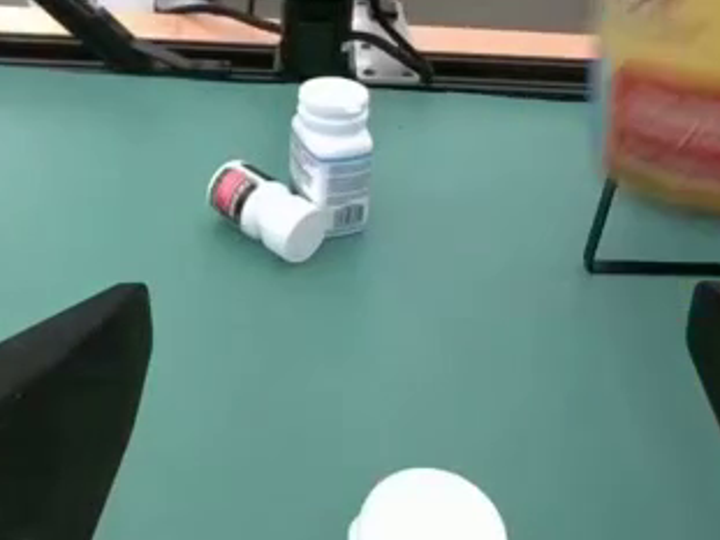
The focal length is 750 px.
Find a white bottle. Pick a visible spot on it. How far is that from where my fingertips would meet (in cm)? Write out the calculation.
Where the fingertips would meet: at (418, 308), depth ≈ 10.9 cm
White bottle: at (329, 135), depth ≈ 40.7 cm
Forward = object depth − fingertip depth = 40.7 − 10.9 = 29.8 cm
Right of the fingertips ≈ -1.9 cm
Down from the fingertips ≈ -4.3 cm
Distance = √(forward² + right² + down²) = √(29.8² + (-1.9)² + (-4.3)²) = 30.2 cm
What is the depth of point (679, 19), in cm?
16.7
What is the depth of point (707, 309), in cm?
10.2
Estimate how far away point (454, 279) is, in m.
0.41
